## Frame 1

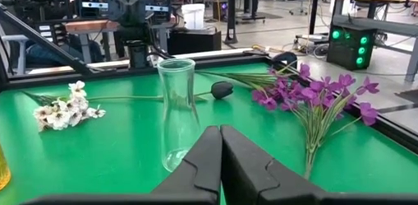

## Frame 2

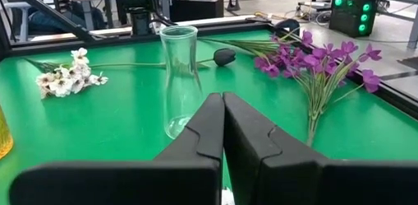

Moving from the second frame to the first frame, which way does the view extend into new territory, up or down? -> Up.
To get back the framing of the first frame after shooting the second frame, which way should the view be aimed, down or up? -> Up.
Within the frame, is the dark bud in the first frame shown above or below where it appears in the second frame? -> Below.
